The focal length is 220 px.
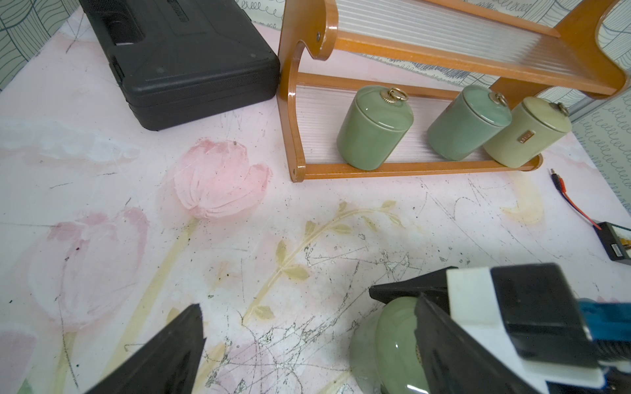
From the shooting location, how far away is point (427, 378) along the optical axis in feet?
0.297

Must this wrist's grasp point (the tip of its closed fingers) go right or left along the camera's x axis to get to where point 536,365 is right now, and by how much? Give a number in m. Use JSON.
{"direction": "right", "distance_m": 0.095}

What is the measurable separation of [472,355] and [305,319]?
0.615 ft

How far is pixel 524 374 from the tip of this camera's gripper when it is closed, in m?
0.097

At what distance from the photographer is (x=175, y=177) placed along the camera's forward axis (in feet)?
0.843

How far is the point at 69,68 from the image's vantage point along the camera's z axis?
27.8cm

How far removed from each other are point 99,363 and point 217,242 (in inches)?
4.74

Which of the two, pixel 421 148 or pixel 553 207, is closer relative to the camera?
pixel 421 148

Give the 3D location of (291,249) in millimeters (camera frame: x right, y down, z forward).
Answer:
(-23, 63, 257)

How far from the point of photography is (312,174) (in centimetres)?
28.0

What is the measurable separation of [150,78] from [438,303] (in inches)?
13.53

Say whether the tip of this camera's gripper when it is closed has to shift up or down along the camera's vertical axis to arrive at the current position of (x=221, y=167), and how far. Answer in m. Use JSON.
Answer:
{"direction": "up", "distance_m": 0.079}

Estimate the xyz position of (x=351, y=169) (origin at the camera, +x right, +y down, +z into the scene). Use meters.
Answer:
(0.054, -0.028, 0.301)

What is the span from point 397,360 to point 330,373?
0.089 m

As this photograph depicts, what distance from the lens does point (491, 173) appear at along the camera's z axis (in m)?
0.425

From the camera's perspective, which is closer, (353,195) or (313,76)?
(353,195)

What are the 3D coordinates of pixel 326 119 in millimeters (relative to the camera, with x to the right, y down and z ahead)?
(25, -110, 357)

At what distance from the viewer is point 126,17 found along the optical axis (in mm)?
279

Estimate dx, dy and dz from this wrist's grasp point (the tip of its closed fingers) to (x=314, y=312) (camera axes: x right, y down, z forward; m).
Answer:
(0.004, 0.070, 0.139)

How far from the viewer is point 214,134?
296 millimetres

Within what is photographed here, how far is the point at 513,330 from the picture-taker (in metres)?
0.090

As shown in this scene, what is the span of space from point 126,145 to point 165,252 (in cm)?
13.2

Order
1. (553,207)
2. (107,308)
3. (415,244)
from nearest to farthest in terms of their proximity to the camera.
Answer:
(107,308) → (415,244) → (553,207)

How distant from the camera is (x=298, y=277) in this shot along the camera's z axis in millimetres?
245

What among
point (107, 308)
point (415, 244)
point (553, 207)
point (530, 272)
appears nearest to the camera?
point (530, 272)

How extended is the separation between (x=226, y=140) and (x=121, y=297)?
7.52 inches

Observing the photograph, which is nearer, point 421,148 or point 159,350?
point 159,350
